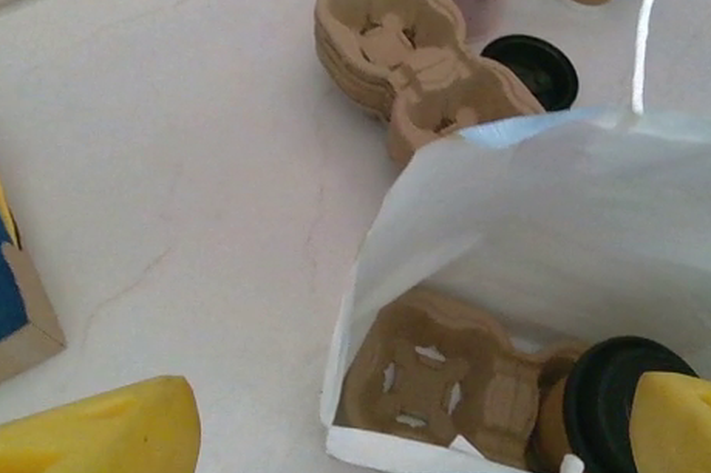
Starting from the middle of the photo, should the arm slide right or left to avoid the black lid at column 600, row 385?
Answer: Left
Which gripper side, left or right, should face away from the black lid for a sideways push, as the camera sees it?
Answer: Left
